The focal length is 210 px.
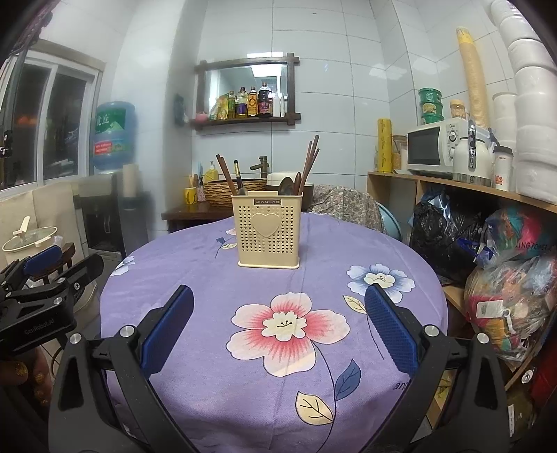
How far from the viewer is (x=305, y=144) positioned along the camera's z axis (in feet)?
4.543

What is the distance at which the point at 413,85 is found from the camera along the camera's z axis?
91.7 cm

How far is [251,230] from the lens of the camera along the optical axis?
427mm

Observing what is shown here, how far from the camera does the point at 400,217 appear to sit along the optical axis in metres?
1.285

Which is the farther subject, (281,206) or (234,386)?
(281,206)

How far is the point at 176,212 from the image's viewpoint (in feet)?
3.490

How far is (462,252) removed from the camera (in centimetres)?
53.3

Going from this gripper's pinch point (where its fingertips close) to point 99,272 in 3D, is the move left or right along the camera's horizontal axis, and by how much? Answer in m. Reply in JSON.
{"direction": "left", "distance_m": 0.143}

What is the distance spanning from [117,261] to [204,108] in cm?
117.0

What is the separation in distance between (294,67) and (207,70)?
0.641 metres

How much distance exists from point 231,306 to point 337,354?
178 millimetres

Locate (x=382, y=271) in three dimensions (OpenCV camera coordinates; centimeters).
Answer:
(21.6, 9.8, 40.6)

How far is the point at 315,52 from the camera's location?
3.901 feet

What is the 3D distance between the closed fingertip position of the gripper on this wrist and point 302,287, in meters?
0.256

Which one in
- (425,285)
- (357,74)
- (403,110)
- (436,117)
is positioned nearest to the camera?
(425,285)

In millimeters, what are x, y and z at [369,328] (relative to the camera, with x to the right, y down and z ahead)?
(125, 143, 252)

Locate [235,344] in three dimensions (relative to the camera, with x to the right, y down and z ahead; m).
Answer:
(-0.055, 0.150, 0.237)

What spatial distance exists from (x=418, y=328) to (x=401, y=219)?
4.668 ft

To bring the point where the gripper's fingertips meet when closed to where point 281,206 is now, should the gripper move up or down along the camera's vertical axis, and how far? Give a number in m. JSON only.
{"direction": "up", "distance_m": 0.071}

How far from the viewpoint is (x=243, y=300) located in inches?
13.03

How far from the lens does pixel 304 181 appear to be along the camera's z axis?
0.435m

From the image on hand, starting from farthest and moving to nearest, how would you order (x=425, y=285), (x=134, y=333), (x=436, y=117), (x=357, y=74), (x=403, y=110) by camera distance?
1. (x=357, y=74)
2. (x=403, y=110)
3. (x=436, y=117)
4. (x=425, y=285)
5. (x=134, y=333)

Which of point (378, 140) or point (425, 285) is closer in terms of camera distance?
point (425, 285)

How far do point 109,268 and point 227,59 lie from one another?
1.607 m

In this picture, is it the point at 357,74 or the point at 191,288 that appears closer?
the point at 191,288

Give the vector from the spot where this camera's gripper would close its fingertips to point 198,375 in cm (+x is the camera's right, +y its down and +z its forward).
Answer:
(-9.0, 12.9, 5.1)

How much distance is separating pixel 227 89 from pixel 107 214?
1151 millimetres
